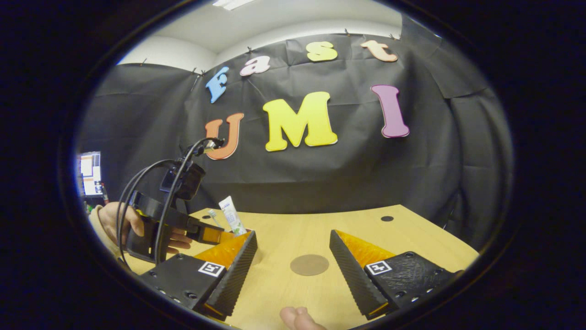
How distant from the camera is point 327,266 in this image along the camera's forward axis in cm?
27.3

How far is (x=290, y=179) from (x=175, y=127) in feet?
3.65

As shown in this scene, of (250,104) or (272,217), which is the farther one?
(250,104)

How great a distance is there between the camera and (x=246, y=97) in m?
0.79

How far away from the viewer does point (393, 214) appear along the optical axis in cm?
48.2

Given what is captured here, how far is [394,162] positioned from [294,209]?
53.8 centimetres

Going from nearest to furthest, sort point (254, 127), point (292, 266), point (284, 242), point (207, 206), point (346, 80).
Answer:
point (292, 266) < point (284, 242) < point (346, 80) < point (254, 127) < point (207, 206)

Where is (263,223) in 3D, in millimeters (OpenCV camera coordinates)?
(-136, 276, 600)

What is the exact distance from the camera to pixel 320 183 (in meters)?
0.66

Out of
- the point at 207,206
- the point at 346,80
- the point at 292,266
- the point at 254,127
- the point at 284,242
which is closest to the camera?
the point at 292,266

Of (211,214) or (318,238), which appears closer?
(211,214)

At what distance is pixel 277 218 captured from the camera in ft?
2.17

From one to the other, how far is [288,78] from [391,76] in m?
0.60

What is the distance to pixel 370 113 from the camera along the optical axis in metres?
0.55

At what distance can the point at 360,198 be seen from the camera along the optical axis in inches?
24.22

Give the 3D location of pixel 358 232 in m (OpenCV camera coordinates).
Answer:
(0.216, 0.245, 0.421)

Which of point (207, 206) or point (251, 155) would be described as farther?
point (207, 206)

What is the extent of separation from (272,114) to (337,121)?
343mm

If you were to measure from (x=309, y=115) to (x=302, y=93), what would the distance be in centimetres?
16.4

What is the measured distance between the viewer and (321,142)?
65.3cm

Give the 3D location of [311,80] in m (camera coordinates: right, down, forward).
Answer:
(0.092, -0.549, 0.672)

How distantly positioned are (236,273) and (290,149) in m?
0.66

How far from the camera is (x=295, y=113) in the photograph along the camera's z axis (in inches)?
27.31
